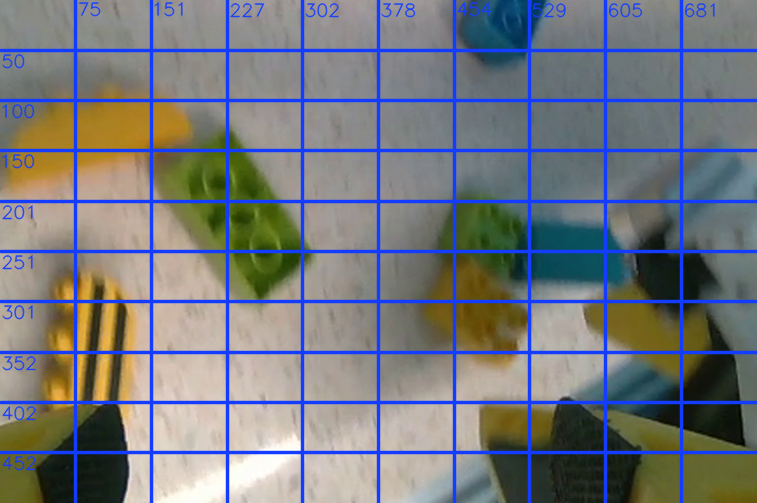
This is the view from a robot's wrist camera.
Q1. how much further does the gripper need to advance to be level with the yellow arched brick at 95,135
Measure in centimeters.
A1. approx. 14.1 cm

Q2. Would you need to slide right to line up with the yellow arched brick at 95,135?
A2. no

